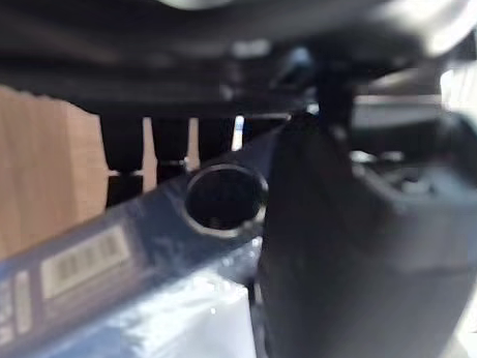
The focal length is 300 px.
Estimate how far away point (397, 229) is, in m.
0.05
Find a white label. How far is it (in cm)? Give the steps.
Position in the image: (65, 270)
Endpoints: (42, 282), (125, 241)
Size in the image = sqrt((125 - 42)^2 + (282 - 241)^2) = 93 px
Actual size ≈ 2.4 cm
Depth = focal length * actual size / size in the image = 300 * 2.4 / 93 = 7.7 cm
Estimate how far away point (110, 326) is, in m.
0.08
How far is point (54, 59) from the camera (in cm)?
5.2
